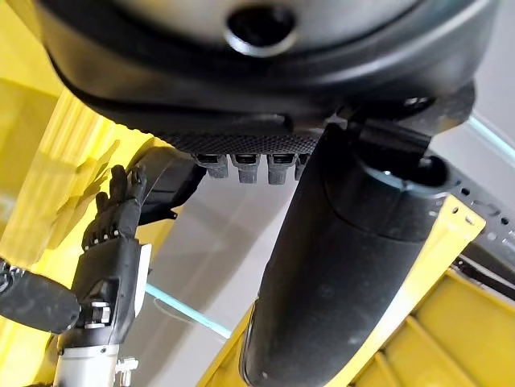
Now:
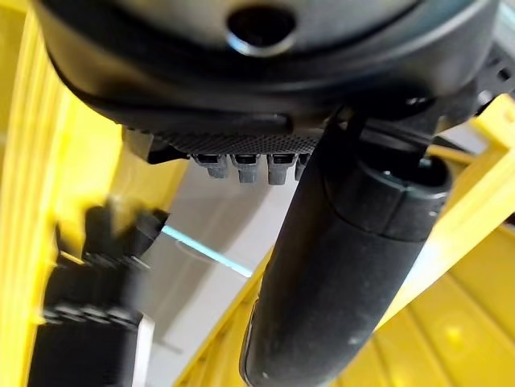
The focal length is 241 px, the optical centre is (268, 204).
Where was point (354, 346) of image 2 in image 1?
on the gripper
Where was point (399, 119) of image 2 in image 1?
on the gripper
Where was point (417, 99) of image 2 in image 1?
on the gripper
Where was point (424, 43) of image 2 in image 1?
on the gripper
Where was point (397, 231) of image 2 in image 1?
on the gripper
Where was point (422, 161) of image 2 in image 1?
on the gripper
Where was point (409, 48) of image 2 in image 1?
on the gripper
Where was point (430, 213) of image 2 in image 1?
on the gripper
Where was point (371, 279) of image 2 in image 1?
on the gripper
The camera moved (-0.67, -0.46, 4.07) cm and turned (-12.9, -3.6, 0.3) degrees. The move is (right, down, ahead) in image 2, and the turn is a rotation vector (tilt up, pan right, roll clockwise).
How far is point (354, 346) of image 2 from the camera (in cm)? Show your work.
In image 1: it moves with the camera, so can't triangulate
Estimated depth ≈ 7.5 cm
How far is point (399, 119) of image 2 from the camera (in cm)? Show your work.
In image 1: it moves with the camera, so can't triangulate
Estimated depth ≈ 5.4 cm
